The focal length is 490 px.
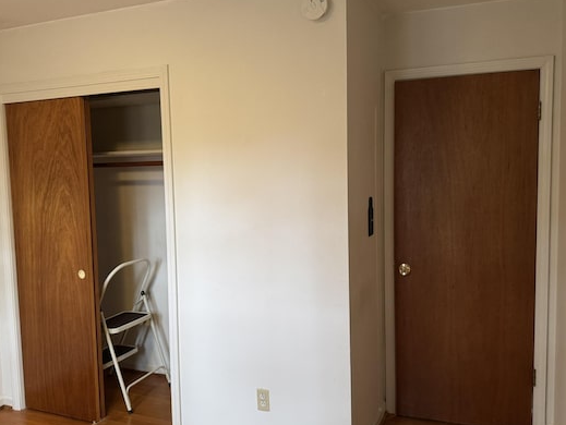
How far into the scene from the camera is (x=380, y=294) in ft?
9.28

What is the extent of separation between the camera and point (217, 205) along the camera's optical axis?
248 centimetres

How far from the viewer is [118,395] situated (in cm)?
335

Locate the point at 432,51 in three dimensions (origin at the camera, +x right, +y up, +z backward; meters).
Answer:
(0.83, 0.89, -2.71)

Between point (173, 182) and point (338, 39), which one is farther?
point (173, 182)

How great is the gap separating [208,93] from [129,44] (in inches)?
21.9

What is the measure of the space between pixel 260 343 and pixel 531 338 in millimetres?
1496

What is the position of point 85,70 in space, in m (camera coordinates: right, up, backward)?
(-1.09, 0.79, -2.73)

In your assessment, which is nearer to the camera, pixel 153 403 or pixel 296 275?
pixel 296 275

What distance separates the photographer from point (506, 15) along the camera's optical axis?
101 inches

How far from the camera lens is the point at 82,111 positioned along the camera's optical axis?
279 cm

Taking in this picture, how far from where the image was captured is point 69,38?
2.76 metres

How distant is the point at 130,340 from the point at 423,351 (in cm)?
216

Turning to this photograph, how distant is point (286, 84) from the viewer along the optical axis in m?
2.28

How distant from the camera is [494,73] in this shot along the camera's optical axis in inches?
103

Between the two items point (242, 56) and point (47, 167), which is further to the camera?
point (47, 167)

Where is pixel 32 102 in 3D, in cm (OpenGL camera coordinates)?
(-149, 65, -293)

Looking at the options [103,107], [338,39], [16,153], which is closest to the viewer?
[338,39]

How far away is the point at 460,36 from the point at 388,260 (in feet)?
4.30

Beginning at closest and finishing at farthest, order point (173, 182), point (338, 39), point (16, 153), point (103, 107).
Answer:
point (338, 39)
point (173, 182)
point (16, 153)
point (103, 107)

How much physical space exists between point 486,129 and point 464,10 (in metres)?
0.65

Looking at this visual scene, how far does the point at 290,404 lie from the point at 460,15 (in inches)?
87.7

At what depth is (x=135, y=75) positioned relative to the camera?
2596 millimetres
